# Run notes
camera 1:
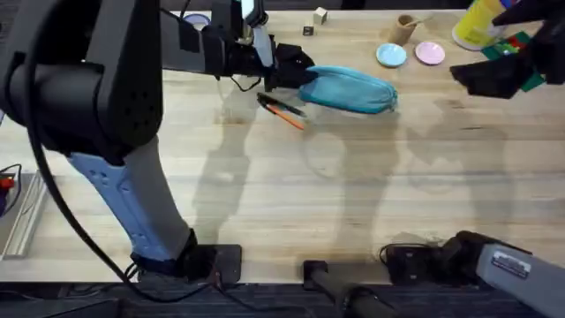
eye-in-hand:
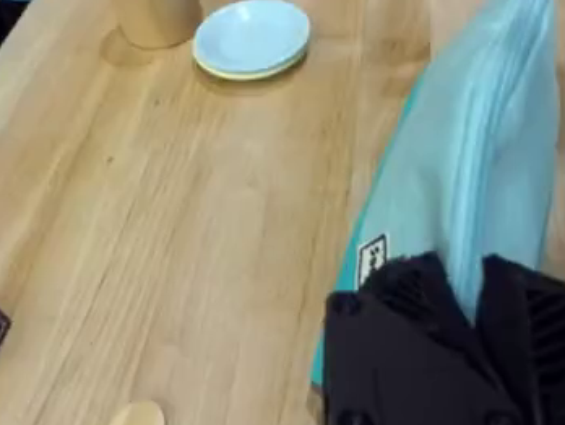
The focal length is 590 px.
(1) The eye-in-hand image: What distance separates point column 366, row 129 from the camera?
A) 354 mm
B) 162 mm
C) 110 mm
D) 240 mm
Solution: A
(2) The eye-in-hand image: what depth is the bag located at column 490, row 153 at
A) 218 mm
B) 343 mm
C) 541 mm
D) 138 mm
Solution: A
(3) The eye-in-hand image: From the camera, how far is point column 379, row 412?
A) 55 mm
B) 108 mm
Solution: B
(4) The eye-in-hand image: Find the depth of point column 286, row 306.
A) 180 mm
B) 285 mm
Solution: B
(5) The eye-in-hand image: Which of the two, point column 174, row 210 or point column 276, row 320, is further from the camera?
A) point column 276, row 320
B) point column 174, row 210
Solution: B
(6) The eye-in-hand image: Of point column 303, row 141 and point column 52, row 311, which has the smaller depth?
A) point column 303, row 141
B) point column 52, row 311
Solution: B
